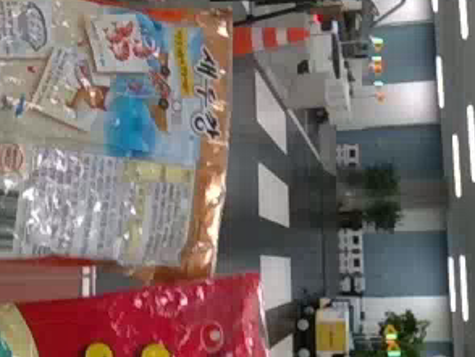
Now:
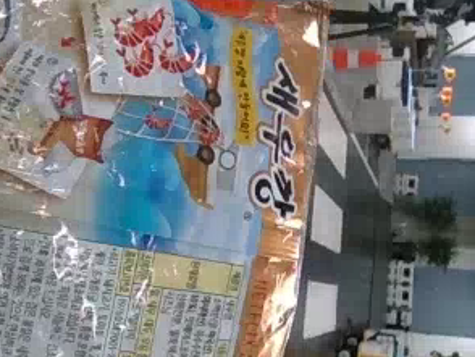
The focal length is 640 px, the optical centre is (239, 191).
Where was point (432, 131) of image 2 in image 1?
[367, 101]
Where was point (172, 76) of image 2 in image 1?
[140, 60]
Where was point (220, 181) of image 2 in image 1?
[173, 119]
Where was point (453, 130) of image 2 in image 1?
[387, 97]
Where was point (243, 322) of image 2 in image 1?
[194, 200]
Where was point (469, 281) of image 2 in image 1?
[416, 242]
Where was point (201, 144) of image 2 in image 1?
[160, 98]
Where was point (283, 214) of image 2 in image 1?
[212, 137]
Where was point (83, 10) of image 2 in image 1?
[86, 25]
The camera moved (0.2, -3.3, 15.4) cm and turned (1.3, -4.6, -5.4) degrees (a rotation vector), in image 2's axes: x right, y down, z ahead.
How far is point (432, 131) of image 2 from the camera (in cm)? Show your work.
Match in image 1: (367, 101)
Lens distortion: small
Corrected for the turn = (367, 101) rotated by (-1.3, 4.6, 5.4) degrees = (428, 129)
Parallax in x = 428 - 432 = -4 px, too small to triangulate
Depth by eye ~ 776.5 cm
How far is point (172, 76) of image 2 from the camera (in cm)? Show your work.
Match in image 1: (140, 60)
Lens distortion: small
Corrected for the turn = (140, 60) rotated by (-1.3, 4.6, 5.4) degrees = (204, 70)
Parallax in x = 204 - 172 = 32 px
Pixels from centre = 204 - 239 = -35 px
Depth = (focal length * move right - pixels from centre * move ahead) / parallax = (640 * 0.2 - (-35) * 15.4) / 32 = (128 - (-539)) / 32 = 667 / 32 = 20.8 cm
